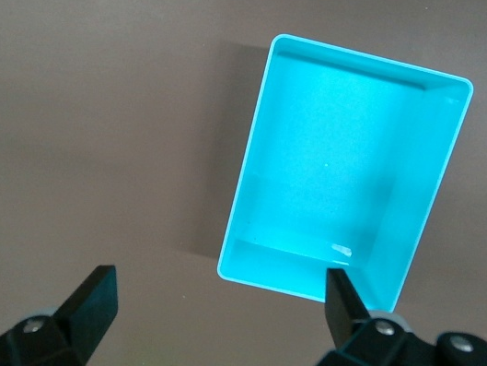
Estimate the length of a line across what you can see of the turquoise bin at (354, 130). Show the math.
Physical size ≈ 26.1 cm
Opposite edges: (245, 154), (434, 199)
Apparent size = √((434 − 245)² + (199 − 154)²) = 194 px
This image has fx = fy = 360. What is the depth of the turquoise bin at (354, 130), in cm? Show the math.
Depth = focal length × physical size ÷ apparent size = 360 × 26.1 ÷ 194 = 48.4 cm
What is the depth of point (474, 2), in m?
0.487
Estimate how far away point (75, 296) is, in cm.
12.3
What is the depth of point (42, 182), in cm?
56.6
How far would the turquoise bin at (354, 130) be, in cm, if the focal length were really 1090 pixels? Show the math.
Depth = focal length × physical size ÷ apparent size = 1090 × 26.1 ÷ 194 = 146.6 cm
